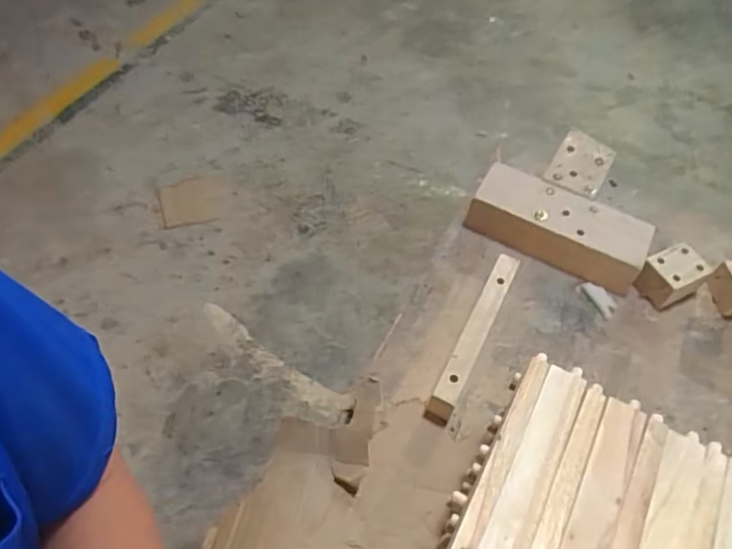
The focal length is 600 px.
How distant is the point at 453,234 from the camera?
84.3 centimetres

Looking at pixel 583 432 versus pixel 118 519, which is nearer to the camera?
pixel 118 519

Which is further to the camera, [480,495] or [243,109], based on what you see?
[243,109]

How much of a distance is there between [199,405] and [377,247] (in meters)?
0.701

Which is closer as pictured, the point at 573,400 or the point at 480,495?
the point at 480,495

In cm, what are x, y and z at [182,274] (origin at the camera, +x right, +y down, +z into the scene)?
(-52.5, 0.2, 171.0)

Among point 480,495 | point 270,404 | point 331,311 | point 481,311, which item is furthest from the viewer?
point 331,311

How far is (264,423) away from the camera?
1.486 metres

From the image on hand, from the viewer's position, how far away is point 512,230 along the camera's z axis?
814mm

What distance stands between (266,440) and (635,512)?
1.112 metres

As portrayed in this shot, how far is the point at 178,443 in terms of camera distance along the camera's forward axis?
1431 mm

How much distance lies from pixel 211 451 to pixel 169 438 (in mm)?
107

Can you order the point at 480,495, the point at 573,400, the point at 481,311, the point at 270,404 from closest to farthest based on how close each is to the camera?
the point at 480,495
the point at 573,400
the point at 481,311
the point at 270,404

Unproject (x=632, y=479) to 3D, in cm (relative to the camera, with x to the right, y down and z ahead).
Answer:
(21.7, 16.8, 49.4)

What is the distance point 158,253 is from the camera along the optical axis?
5.719ft

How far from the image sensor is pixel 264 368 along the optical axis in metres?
1.559

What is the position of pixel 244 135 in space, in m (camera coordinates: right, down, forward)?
(-0.411, -0.467, 2.019)

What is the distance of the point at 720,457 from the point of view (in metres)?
0.512

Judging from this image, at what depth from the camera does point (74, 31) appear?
2.166 meters

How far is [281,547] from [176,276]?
4.072ft

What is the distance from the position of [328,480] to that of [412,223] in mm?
1346

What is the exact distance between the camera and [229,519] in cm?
62.5

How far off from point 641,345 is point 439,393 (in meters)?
0.295
